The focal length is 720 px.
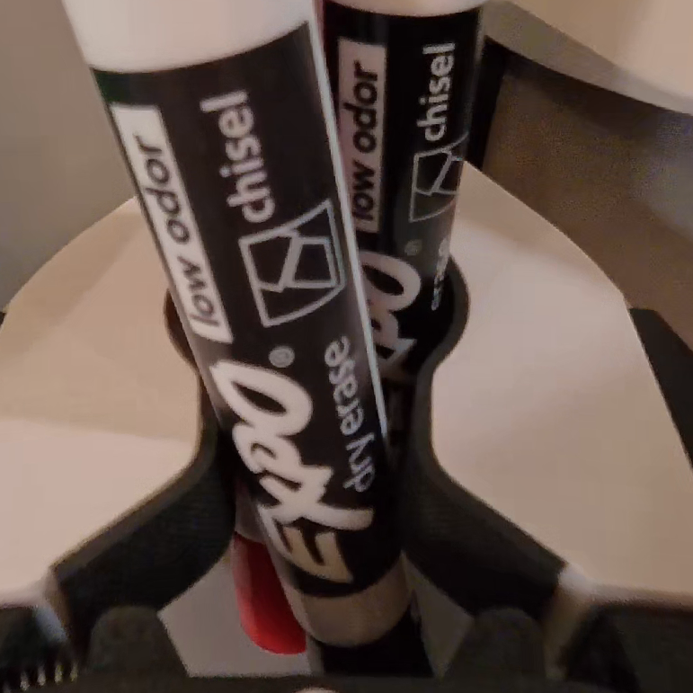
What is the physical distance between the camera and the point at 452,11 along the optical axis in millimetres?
62

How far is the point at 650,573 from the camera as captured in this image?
0.226 ft

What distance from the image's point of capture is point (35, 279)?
10.1 centimetres

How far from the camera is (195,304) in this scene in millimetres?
63

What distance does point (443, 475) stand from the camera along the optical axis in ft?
0.25

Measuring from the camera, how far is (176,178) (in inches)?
2.11

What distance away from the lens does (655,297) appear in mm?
148
